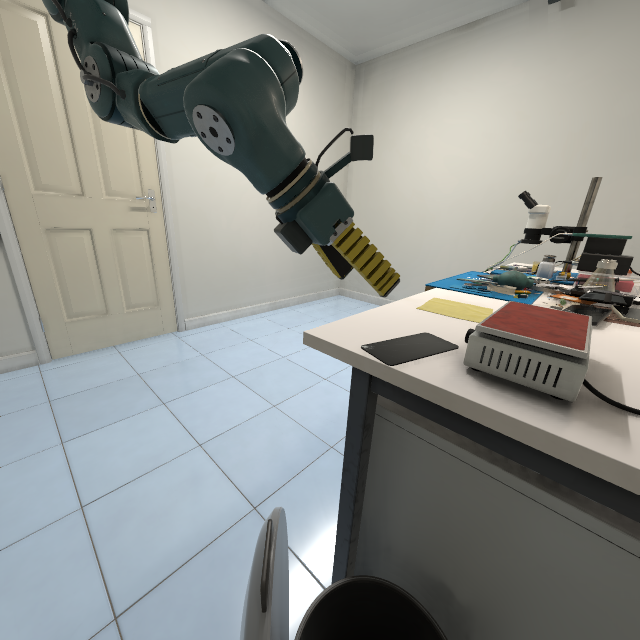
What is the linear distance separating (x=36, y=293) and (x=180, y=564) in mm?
1787

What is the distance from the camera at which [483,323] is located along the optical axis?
0.397 metres

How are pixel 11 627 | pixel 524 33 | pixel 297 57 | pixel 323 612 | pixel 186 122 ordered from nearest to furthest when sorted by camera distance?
pixel 297 57 < pixel 186 122 < pixel 323 612 < pixel 11 627 < pixel 524 33

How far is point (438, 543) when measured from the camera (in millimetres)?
510

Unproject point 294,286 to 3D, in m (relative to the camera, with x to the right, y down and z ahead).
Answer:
(-0.286, -0.376, 3.231)

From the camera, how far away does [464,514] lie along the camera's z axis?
0.463 metres

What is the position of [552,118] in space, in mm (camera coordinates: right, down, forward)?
(1709, -1481, 2116)

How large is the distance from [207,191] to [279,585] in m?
2.495

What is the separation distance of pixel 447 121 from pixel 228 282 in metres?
2.442

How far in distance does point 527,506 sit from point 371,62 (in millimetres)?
3842

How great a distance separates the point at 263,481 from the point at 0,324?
1.792m

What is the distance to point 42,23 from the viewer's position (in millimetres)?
1475

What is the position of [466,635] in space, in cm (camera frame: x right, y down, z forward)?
(26.0, 55.9, 51.0)

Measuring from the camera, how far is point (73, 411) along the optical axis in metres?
1.404

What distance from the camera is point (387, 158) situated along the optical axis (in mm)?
3026

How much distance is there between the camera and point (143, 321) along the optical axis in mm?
2183

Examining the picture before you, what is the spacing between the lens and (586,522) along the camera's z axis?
352 millimetres

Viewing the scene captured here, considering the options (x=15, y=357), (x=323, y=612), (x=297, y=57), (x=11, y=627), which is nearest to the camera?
(x=297, y=57)

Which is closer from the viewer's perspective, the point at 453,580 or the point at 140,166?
the point at 453,580

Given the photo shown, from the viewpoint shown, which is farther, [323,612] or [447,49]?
[447,49]

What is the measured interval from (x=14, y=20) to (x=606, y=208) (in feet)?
11.899

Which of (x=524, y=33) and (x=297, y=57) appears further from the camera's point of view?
(x=524, y=33)

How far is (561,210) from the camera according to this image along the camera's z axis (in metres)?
2.187
